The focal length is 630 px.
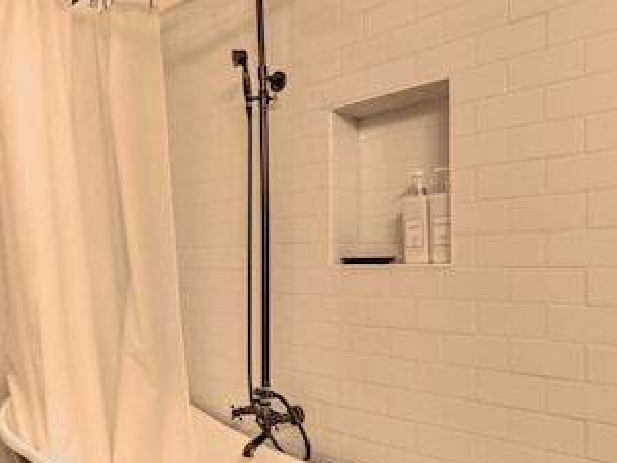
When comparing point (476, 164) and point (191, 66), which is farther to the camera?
point (191, 66)

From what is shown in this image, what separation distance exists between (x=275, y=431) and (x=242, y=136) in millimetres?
997

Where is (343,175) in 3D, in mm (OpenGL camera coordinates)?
(94, 168, -1987)

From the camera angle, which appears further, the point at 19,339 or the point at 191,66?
the point at 191,66

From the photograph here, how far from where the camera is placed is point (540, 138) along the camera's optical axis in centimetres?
154

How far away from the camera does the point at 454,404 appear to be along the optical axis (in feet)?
5.41

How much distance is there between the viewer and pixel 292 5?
6.76 ft

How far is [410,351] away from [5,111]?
131cm

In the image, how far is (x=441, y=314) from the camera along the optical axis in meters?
1.68

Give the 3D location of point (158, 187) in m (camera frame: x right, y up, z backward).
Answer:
(-0.44, 0.13, -1.82)

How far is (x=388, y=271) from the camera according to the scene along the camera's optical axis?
5.90 ft

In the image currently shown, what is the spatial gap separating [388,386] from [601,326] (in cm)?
56

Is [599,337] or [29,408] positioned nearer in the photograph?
[599,337]

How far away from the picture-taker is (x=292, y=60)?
6.73ft

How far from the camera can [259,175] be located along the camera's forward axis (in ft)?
6.98

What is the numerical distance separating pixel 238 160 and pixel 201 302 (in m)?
0.54

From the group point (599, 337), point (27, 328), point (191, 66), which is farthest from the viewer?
point (191, 66)

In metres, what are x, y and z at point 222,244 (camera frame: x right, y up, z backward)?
(-0.32, -0.05, -2.26)

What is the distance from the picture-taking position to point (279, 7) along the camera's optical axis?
210 cm

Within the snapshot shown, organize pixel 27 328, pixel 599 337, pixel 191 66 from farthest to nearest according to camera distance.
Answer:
pixel 191 66, pixel 27 328, pixel 599 337

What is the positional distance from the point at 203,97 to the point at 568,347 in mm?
1481

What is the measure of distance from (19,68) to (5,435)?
107 cm

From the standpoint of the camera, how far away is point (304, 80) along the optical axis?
2015 mm
